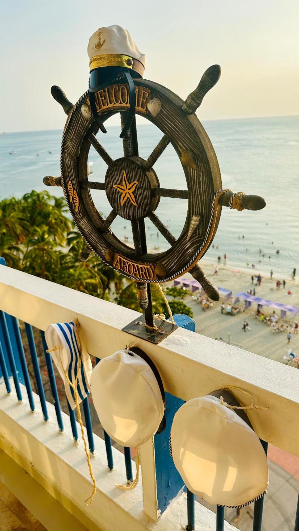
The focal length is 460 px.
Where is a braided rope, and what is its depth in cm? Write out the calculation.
Position in the image: (241, 407)
Opposite edges: (219, 389), (268, 409)
Size in pixels = sqrt((268 - 219)^2 + (409 - 389)^2) = 53 px
Real size: about 12.5 cm
Distance from the camera = focal length * real size / size in pixels = 460 * 12.5 / 53 = 108.5 cm
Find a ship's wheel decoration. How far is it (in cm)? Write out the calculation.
Position in the image: (143, 179)
Opposite edges: (103, 28), (163, 336)
Size in pixels = sqrt((163 - 103)^2 + (336 - 28)^2) = 314 px
Real size: about 81.0 cm
Distance from the camera = focal length * real size / size in pixels = 460 * 81.0 / 314 = 118.7 cm
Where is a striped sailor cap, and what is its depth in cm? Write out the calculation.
Position in the image: (70, 358)
Opposite edges: (58, 322), (82, 400)
Size in pixels = sqrt((82 - 58)^2 + (400 - 322)^2) = 82 px
Real size: about 26.8 cm
Distance from the camera = focal length * real size / size in pixels = 460 * 26.8 / 82 = 150.3 cm
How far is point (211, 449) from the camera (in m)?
1.067
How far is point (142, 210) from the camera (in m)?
1.200
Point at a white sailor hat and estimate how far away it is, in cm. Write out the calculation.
Position in the image: (218, 453)
Opposite edges: (185, 403), (250, 501)
Size in pixels = sqrt((250 - 185)^2 + (501 - 403)^2) = 118 px
Real size: about 27.7 cm
Distance from the camera = focal length * real size / size in pixels = 460 * 27.7 / 118 = 108.0 cm
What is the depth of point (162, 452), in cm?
151.1
